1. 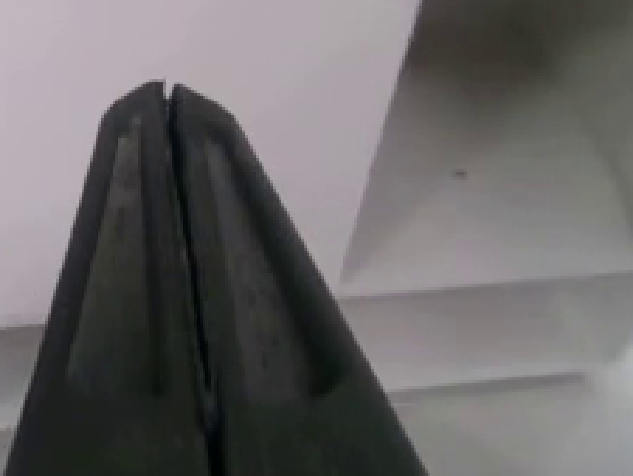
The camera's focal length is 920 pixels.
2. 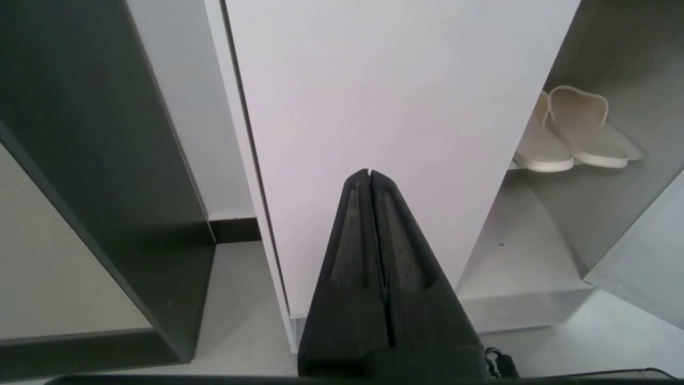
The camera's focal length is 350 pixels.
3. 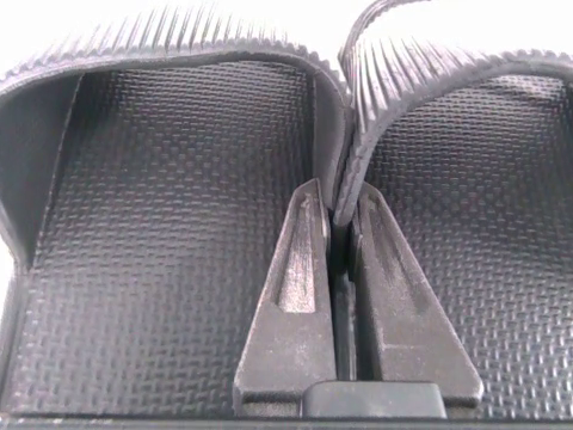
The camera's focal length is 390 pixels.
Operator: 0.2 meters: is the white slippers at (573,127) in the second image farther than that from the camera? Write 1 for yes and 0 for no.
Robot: 1
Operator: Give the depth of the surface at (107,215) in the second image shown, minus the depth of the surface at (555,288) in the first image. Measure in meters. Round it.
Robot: -0.27 meters
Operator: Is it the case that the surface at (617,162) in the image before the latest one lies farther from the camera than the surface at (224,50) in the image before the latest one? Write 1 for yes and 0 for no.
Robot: 1
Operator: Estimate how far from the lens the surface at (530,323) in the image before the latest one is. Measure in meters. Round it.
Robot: 0.57 meters
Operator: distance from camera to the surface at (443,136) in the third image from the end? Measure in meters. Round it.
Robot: 0.67 meters
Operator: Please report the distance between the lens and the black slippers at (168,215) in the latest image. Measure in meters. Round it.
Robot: 0.15 meters
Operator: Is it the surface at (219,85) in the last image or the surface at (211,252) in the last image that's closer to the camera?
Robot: the surface at (211,252) in the last image
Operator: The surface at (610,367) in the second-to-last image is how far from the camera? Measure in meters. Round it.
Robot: 0.55 meters
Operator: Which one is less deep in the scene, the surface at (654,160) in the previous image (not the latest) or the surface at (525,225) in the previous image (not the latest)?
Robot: the surface at (654,160) in the previous image (not the latest)
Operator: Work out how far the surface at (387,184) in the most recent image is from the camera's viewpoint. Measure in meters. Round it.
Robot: 0.15 meters
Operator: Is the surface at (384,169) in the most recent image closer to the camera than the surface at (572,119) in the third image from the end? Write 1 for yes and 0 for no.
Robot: 1
